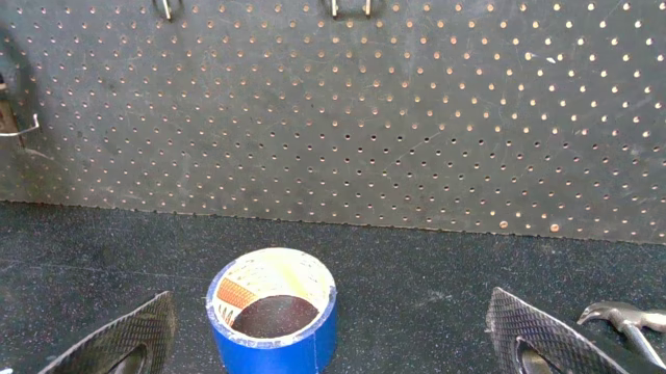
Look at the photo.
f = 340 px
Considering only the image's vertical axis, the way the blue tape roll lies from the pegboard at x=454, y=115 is down.
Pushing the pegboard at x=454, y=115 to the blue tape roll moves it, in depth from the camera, closer
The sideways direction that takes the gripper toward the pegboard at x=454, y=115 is right.
